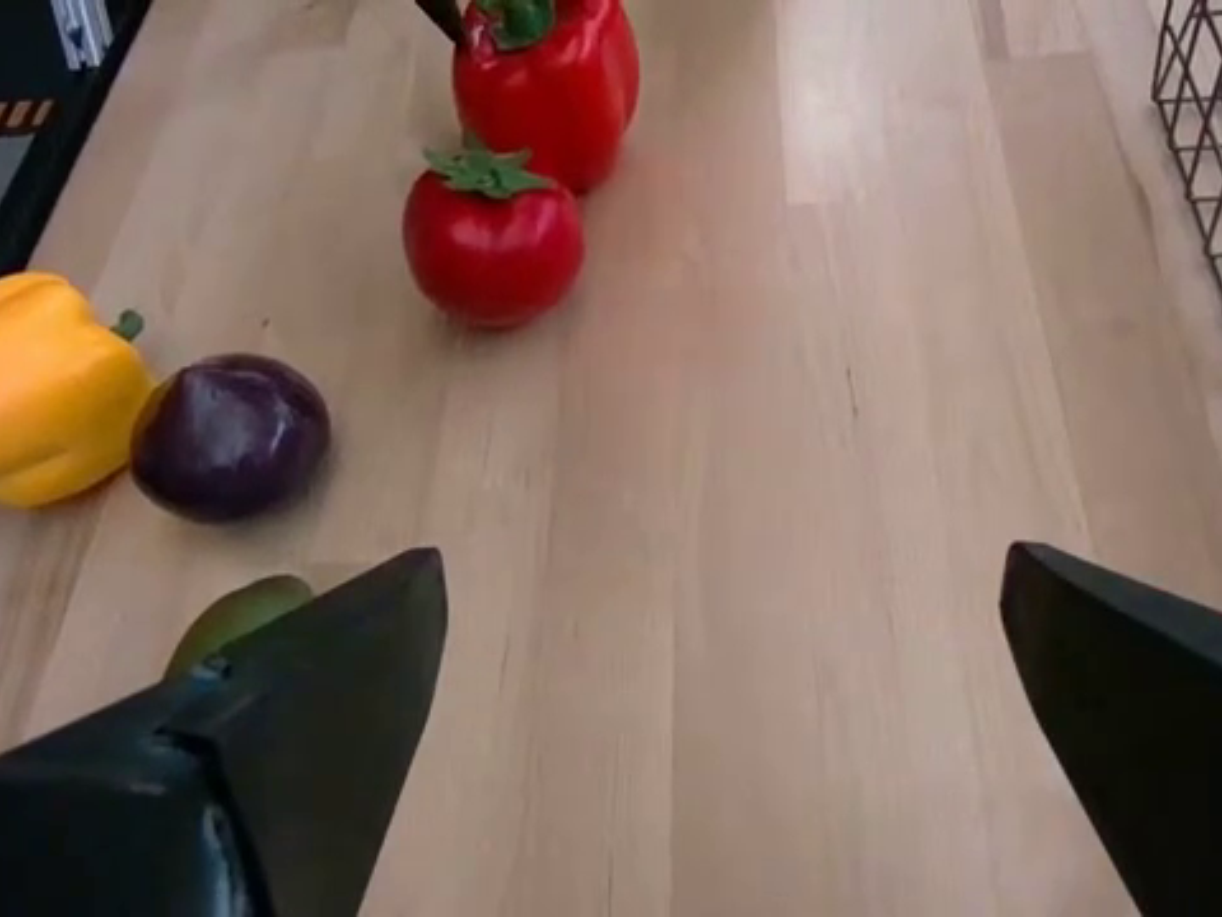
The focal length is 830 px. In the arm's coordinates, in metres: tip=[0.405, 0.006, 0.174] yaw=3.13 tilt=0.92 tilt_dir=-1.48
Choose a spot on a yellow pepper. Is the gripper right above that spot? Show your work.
Yellow pepper: at (19, 385)
Spot straight below the gripper: (742, 809)
Error right in the picture: about -0.247 m
Error up in the picture: about 0.134 m
Picture right, in the arm's axes = (cos(yaw), sin(yaw)) = (cos(3.13), sin(3.13)) = (-1.000, 0.012)
Picture up, in the arm's axes = (-sin(yaw), cos(yaw)) = (-0.012, -1.000)
Move = error right * picture right + error up * picture up = -0.247 * (-1.000, 0.012) + 0.134 * (-0.012, -1.000) = (0.245, -0.137) m
Goal = tip + move = (0.405, 0.006) + (0.245, -0.137) = (0.650, -0.131) m
Distance to move = sqrt(0.245^2 + (-0.137)^2) = 0.281 m
Lined up (within 0.02 m)? 0.281 >= 0.02, so no
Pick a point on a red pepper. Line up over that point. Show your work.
Red pepper: at (546, 62)
Spot straight below the gripper: (742, 809)
Error right in the picture: about -0.056 m
Error up in the picture: about 0.259 m
Picture right, in the arm's axes = (cos(yaw), sin(yaw)) = (cos(3.13), sin(3.13)) = (-1.000, 0.012)
Picture up, in the arm's axes = (-sin(yaw), cos(yaw)) = (-0.012, -1.000)
Move = error right * picture right + error up * picture up = -0.056 * (-1.000, 0.012) + 0.259 * (-0.012, -1.000) = (0.053, -0.260) m
Goal = tip + move = (0.405, 0.006) + (0.053, -0.260) = (0.458, -0.254) m
Distance to move = sqrt(0.053^2 + (-0.260)^2) = 0.265 m
Lined up to begin with (within 0.02 m)? 0.265 >= 0.02, so no
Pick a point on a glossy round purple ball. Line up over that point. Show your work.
Glossy round purple ball: at (227, 441)
Spot straight below the gripper: (742, 809)
Error right in the picture: about -0.171 m
Error up in the picture: about 0.116 m
Picture right, in the arm's axes = (cos(yaw), sin(yaw)) = (cos(3.13), sin(3.13)) = (-1.000, 0.012)
Picture up, in the arm's axes = (-sin(yaw), cos(yaw)) = (-0.012, -1.000)
Move = error right * picture right + error up * picture up = -0.171 * (-1.000, 0.012) + 0.116 * (-0.012, -1.000) = (0.170, -0.118) m
Goal = tip + move = (0.405, 0.006) + (0.170, -0.118) = (0.575, -0.112) m
Distance to move = sqrt(0.170^2 + (-0.118)^2) = 0.207 m
Lined up to begin with (within 0.02 m)? 0.207 >= 0.02, so no
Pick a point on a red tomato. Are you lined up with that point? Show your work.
Red tomato: at (490, 217)
Spot straight below the gripper: (742, 809)
Error right in the picture: about -0.078 m
Error up in the picture: about 0.195 m
Picture right, in the arm's axes = (cos(yaw), sin(yaw)) = (cos(3.13), sin(3.13)) = (-1.000, 0.012)
Picture up, in the arm's axes = (-sin(yaw), cos(yaw)) = (-0.012, -1.000)
Move = error right * picture right + error up * picture up = -0.078 * (-1.000, 0.012) + 0.195 * (-0.012, -1.000) = (0.076, -0.196) m
Goal = tip + move = (0.405, 0.006) + (0.076, -0.196) = (0.481, -0.190) m
Distance to move = sqrt(0.076^2 + (-0.196)^2) = 0.210 m
Lined up (within 0.02 m)? 0.210 >= 0.02, so no
